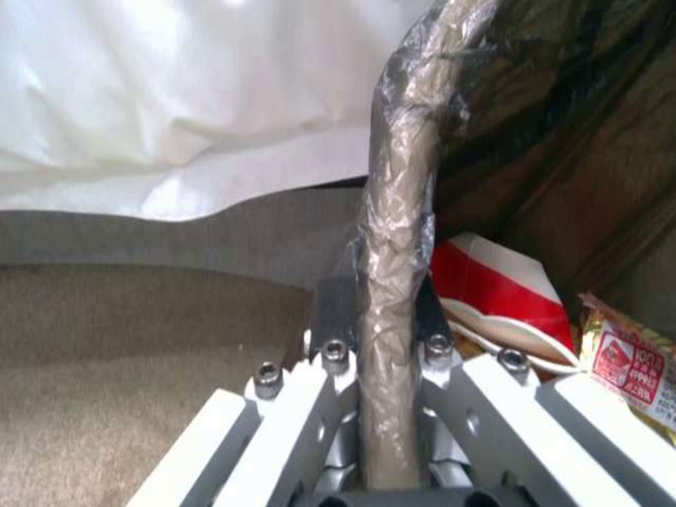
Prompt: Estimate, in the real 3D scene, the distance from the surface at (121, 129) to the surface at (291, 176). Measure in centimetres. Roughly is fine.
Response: They're about 12 centimetres apart.

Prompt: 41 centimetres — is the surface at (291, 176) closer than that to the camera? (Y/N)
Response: Y

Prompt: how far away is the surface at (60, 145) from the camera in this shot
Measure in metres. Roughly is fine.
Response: Its depth is about 0.22 metres.

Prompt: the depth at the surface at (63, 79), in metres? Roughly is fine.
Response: 0.19 metres.

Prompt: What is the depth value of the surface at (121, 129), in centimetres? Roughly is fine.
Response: It's 22 centimetres away.

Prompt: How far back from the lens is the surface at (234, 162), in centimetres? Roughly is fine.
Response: About 25 centimetres.

